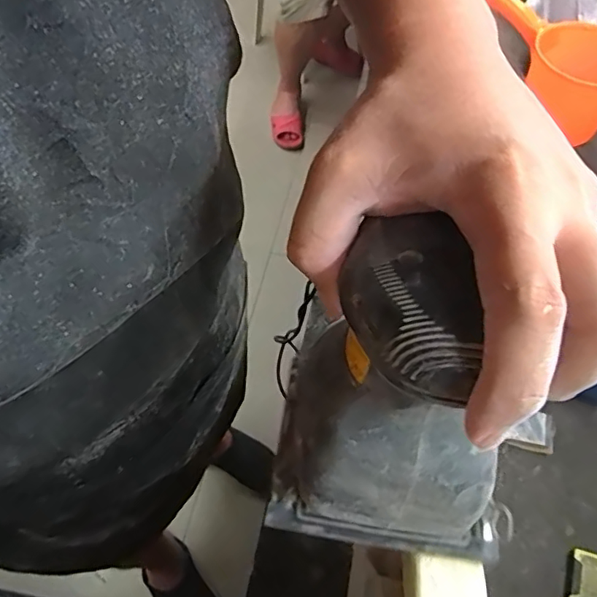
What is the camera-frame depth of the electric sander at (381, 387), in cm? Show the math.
Opposite edges: (381, 216), (381, 547)
Actual size across the view ≈ 14.5 cm
Size in pixels = 547 − 216 = 331 px
Focal length ≈ 530 px
Depth = focal length × actual size ÷ size in pixels = 530 × 14.5 ÷ 331 = 23.2 cm
